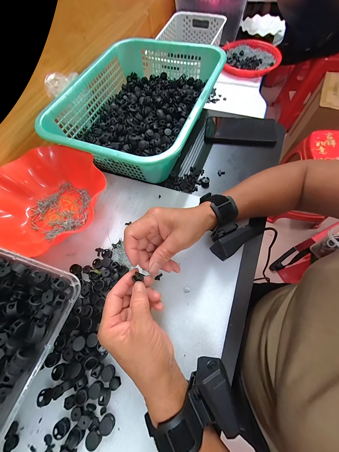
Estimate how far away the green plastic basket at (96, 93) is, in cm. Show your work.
Endpoints: (172, 41), (105, 170)
Actual span ~ 32.9 cm
Span in the image = sqrt((172 - 105)**2 + (170 - 41)**2) = 145 px
Focal length ~ 180 px
Depth = focal length * actual span / span in the image = 180 * 32.9 / 145 = 40.8 cm
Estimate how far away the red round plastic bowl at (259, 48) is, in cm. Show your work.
Endpoints: (227, 60), (281, 60)
Actual span ~ 20.6 cm
Span in the image = 281 - 227 = 54 px
Depth = focal length * actual span / span in the image = 180 * 20.6 / 54 = 68.7 cm
